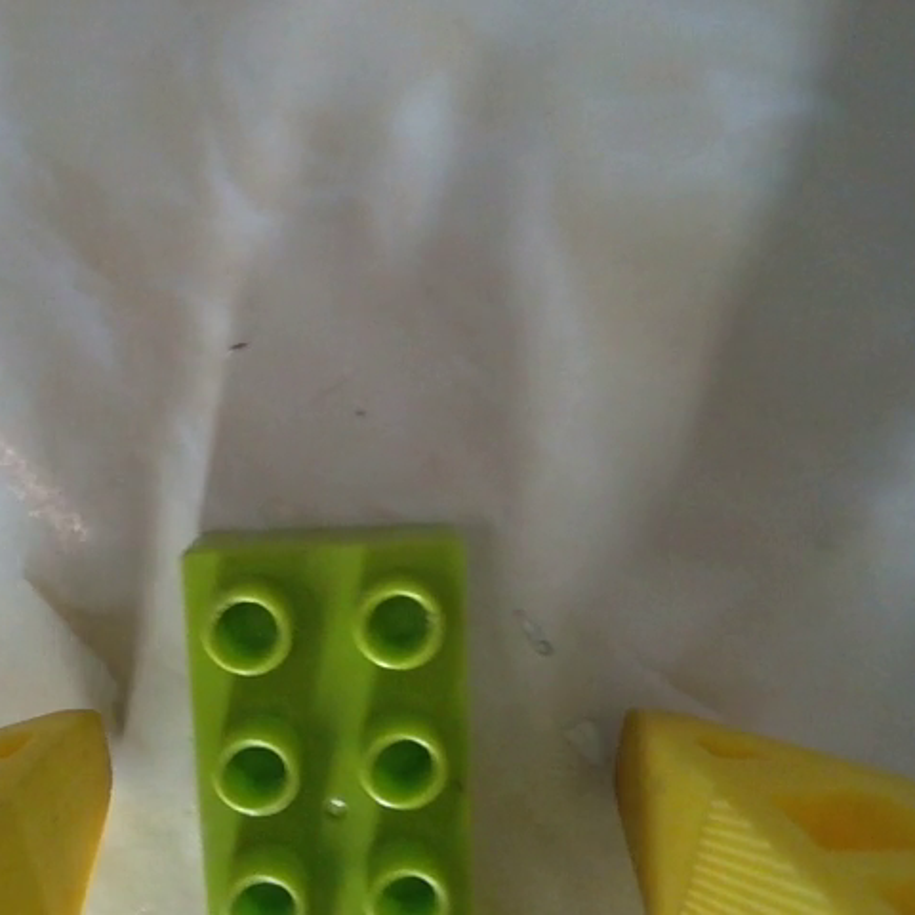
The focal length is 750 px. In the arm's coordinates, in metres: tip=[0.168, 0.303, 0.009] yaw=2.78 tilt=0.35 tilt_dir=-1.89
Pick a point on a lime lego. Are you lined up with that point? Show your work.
Lime lego: pixel (332, 725)
Going straight down, the gripper lands at: (365, 748)
Error right in the picture ≈ -0.003 m
Error up in the picture ≈ 0.008 m
Picture right, in the arm's axes = (cos(yaw), sin(yaw)) = (cos(2.78), sin(2.78)) = (-0.935, 0.354)
Picture up, in the arm's axes = (-sin(yaw), cos(yaw)) = (-0.354, -0.935)
Move = error right × picture right + error up × picture up = -0.003 × (-0.935, 0.354) + 0.008 × (-0.354, -0.935) = (0.000, -0.009) m
New position = tip + move = (0.168, 0.303) + (0.000, -0.009) = (0.168, 0.294) m
Distance to move = √(0.000² + (-0.009)²) = 0.009 m
Lined up (within 0.02 m)? 0.009 < 0.02, so yes
